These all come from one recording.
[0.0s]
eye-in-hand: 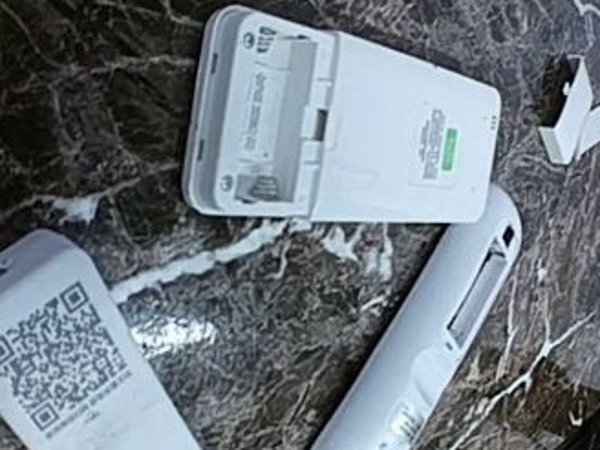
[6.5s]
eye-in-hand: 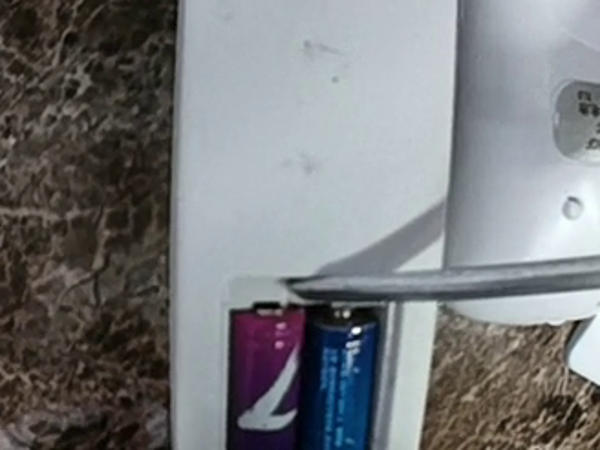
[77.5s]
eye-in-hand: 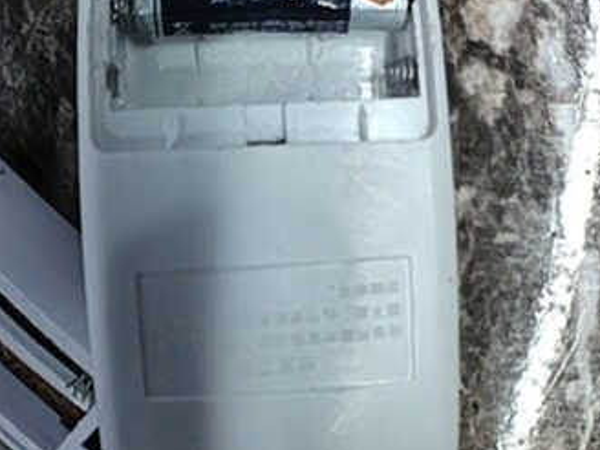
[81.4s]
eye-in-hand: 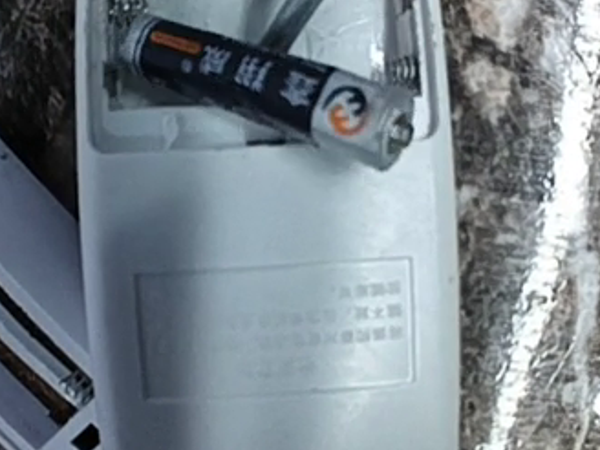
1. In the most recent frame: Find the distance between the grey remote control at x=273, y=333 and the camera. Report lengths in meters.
0.084
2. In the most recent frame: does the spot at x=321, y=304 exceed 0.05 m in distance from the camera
yes
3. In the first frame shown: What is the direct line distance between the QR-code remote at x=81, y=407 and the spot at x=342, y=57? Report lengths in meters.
0.114
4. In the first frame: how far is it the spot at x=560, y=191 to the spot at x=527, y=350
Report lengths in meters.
0.098
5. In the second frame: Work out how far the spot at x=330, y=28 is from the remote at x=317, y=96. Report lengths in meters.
0.008
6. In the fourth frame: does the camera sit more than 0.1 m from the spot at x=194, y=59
no
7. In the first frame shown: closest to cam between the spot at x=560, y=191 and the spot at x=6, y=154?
spot at x=6, y=154
